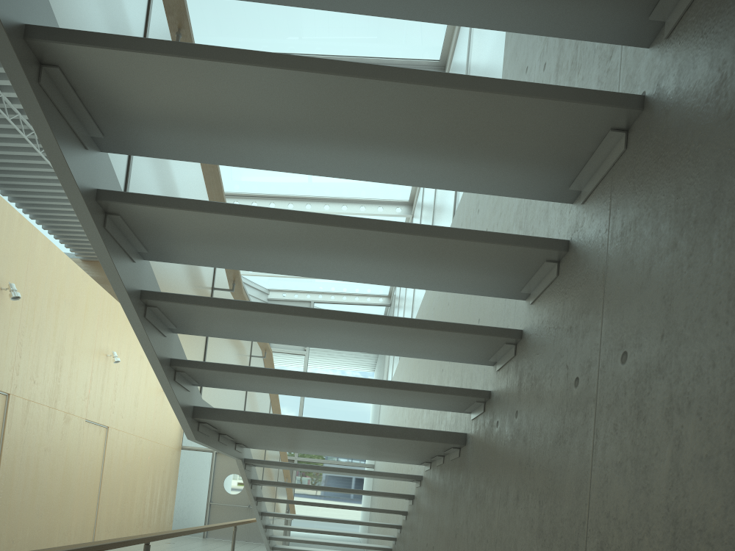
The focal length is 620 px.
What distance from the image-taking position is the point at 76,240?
12113mm

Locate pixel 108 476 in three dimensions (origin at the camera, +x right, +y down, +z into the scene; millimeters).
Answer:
(-4426, 3305, 10131)

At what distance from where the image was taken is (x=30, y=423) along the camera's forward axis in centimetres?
771

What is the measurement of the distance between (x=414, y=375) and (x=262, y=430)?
141 inches

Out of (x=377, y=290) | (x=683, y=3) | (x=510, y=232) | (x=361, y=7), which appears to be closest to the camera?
(x=683, y=3)

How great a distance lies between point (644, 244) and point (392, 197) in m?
9.63

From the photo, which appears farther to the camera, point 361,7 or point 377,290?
point 377,290

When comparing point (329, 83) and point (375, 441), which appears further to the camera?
point (375, 441)

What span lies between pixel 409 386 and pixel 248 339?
779 millimetres

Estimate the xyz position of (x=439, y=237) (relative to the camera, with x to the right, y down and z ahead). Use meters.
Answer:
(0.23, -0.11, 2.13)

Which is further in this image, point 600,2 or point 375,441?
point 375,441

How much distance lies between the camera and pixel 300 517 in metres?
6.22

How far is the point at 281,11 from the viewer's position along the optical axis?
7.34 m

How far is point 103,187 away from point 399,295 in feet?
34.4

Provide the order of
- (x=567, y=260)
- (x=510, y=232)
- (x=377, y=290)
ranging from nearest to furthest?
(x=567, y=260), (x=510, y=232), (x=377, y=290)

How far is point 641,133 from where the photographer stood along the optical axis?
171 centimetres

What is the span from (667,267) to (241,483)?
14378 mm

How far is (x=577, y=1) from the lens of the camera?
168 centimetres

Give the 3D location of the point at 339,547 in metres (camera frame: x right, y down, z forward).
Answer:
(-0.68, 6.34, 13.89)

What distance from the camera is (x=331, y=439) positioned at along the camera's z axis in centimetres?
371

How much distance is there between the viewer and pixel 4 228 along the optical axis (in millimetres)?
7394

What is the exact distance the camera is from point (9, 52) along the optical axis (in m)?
1.69

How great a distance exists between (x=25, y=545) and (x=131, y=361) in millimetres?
4302
